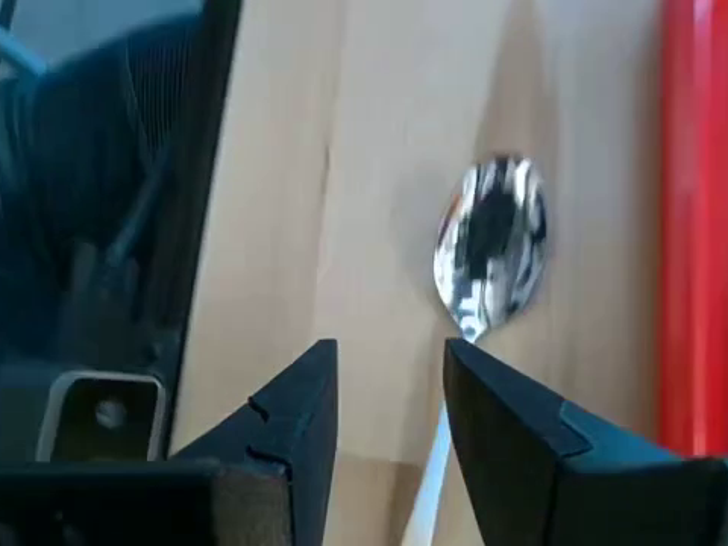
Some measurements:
sideways offset of the spoon from fingertips (cm): right: 3.9
TCP to the spoon along tool axis (cm): 6.8
